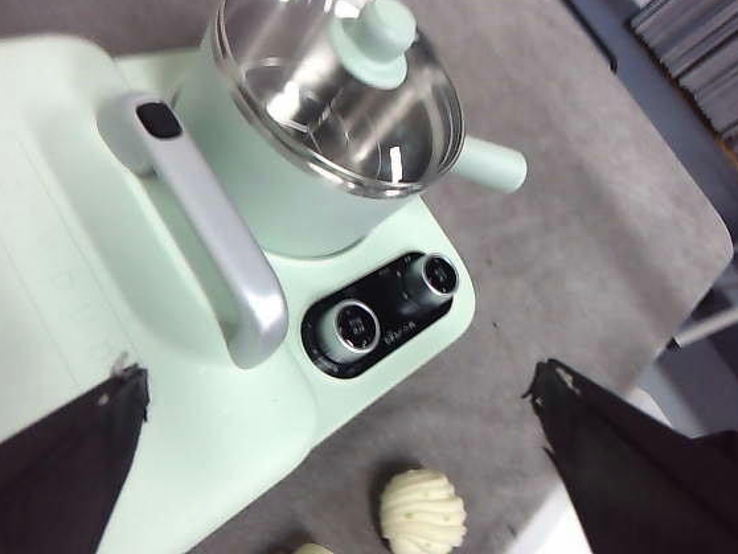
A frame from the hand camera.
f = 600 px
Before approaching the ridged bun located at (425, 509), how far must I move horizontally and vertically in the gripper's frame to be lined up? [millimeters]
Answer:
49 millimeters right, 212 millimeters down
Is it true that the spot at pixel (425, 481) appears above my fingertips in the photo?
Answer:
no
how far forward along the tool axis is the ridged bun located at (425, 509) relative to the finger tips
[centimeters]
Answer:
approx. 17.9 centimeters
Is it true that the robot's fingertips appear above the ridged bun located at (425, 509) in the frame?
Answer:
yes
